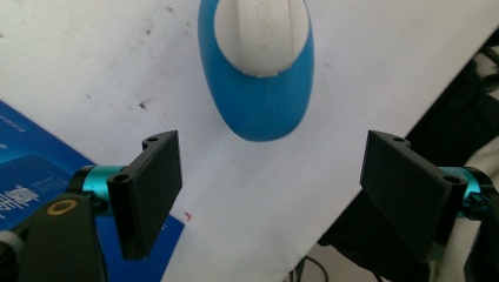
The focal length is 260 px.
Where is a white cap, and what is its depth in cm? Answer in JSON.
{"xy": [260, 26], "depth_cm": 8.0}
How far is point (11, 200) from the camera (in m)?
0.179
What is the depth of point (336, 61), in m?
0.274
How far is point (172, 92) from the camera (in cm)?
27.4
